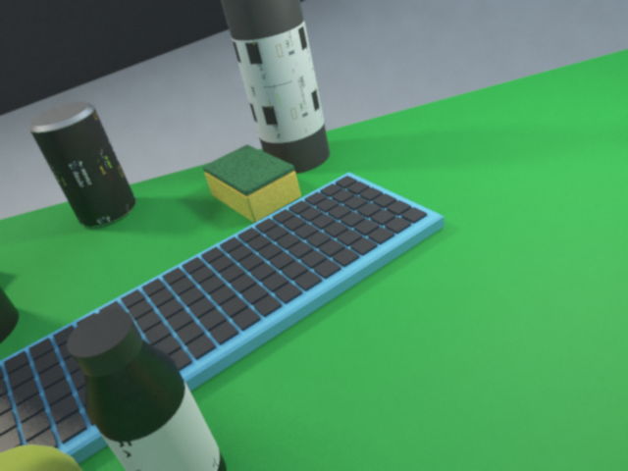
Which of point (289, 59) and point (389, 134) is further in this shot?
point (389, 134)

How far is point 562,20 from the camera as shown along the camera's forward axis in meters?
2.698

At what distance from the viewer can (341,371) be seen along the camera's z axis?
0.359m

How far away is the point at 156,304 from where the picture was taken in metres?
0.430

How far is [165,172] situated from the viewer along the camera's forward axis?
215.1 centimetres

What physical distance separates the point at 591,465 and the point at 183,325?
277 millimetres

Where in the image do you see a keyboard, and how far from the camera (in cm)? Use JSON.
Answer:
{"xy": [219, 303], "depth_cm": 41.5}

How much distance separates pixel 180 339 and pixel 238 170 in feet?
0.695

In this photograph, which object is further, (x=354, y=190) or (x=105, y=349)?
(x=354, y=190)

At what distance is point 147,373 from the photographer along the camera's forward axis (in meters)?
0.251

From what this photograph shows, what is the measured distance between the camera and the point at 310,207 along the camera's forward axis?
1.665ft

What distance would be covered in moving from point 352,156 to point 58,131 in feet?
0.999

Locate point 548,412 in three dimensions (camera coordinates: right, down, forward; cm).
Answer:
(13.3, 10.1, 30.6)

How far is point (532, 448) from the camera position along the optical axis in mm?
290

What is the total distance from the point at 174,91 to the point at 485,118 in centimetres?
265.5

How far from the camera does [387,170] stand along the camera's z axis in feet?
1.862

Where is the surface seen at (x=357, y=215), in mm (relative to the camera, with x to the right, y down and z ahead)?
(39, -18, 478)

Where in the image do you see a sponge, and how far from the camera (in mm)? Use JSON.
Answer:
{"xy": [252, 182], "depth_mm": 523}

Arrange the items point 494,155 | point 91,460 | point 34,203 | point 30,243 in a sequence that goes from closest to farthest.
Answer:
1. point 91,460
2. point 494,155
3. point 30,243
4. point 34,203
